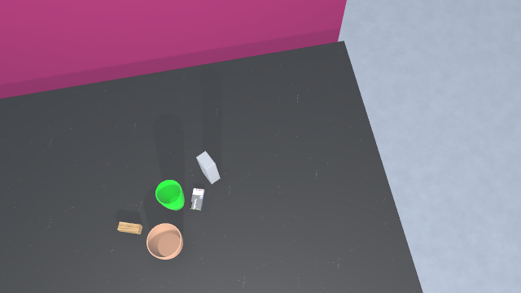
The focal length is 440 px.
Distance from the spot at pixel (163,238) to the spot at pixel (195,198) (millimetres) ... 137 mm
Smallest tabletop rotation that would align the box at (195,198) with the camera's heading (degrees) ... 11°
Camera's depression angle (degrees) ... 67°
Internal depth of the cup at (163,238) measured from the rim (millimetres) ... 62 mm
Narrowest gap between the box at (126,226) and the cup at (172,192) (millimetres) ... 83 mm
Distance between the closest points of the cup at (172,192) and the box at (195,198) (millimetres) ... 18 mm
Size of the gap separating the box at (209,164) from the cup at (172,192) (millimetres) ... 75 mm
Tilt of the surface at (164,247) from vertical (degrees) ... 90°
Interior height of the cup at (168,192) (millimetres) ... 99 mm
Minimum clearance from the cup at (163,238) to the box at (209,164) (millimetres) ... 157 mm
